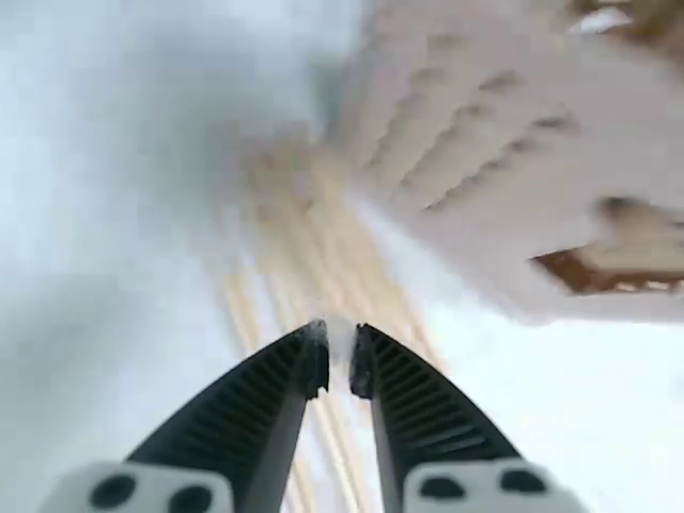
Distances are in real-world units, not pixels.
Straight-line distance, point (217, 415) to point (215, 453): 0.010 m.
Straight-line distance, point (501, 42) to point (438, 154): 0.057 m.
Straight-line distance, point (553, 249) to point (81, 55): 0.219 m.
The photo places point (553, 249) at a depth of 0.165 m.
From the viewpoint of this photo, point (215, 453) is 0.084 m away.
